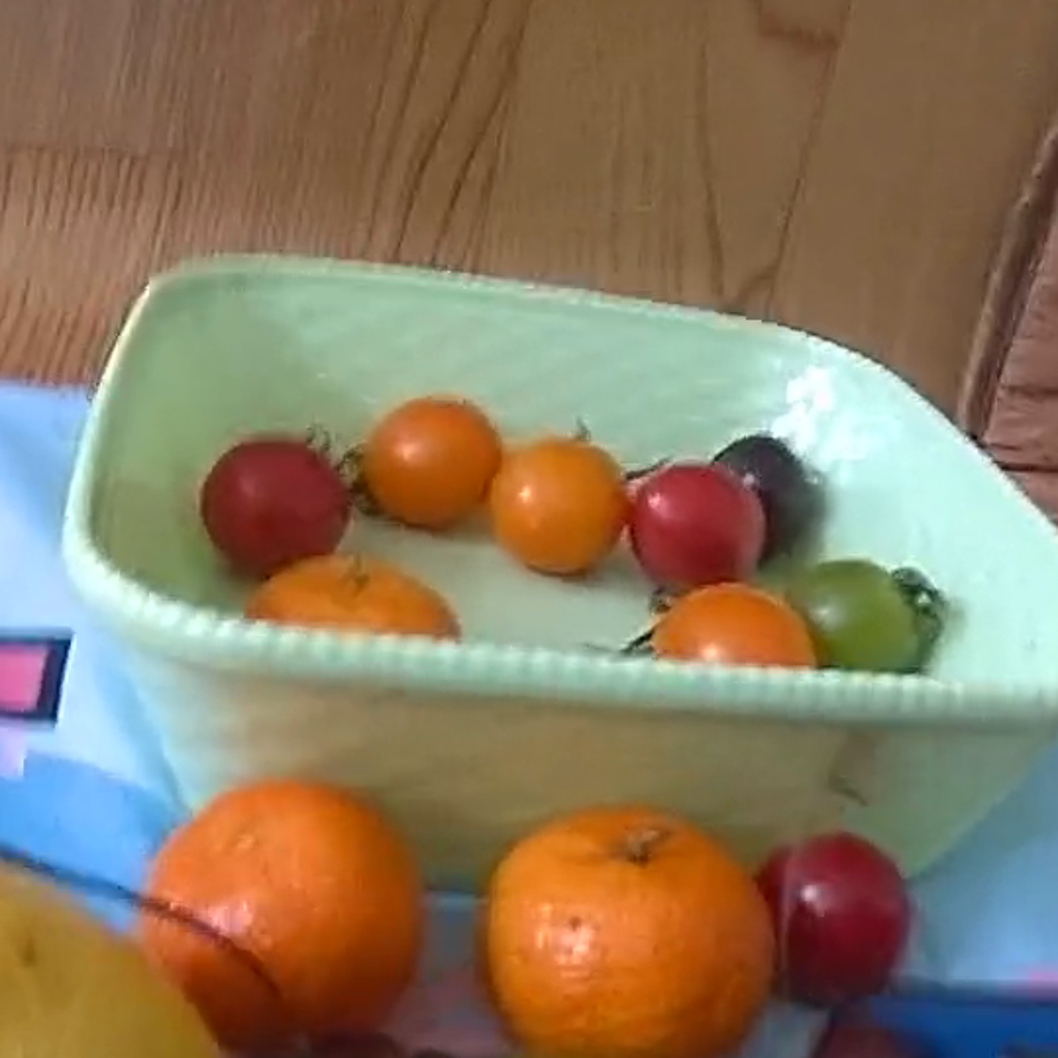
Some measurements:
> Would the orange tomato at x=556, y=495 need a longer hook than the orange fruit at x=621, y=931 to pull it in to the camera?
yes
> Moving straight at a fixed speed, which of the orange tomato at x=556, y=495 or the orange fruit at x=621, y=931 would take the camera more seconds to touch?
the orange tomato
